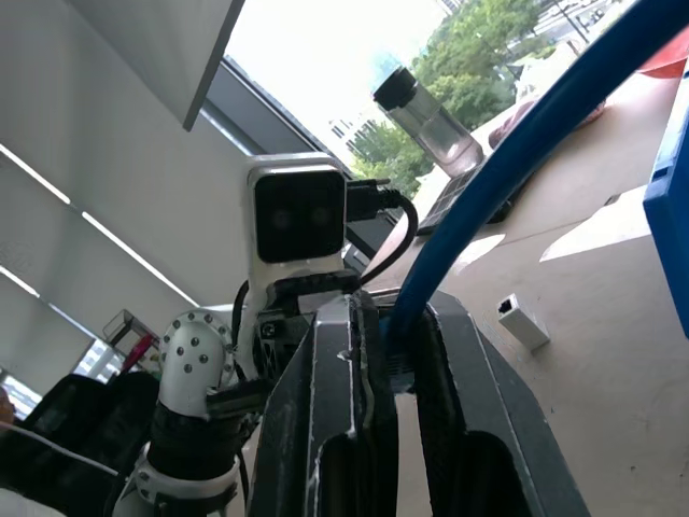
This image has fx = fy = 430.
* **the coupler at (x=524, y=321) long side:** 4.2 centimeters
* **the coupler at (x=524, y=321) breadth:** 2.1 centimeters
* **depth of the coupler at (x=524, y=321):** 30.0 centimeters
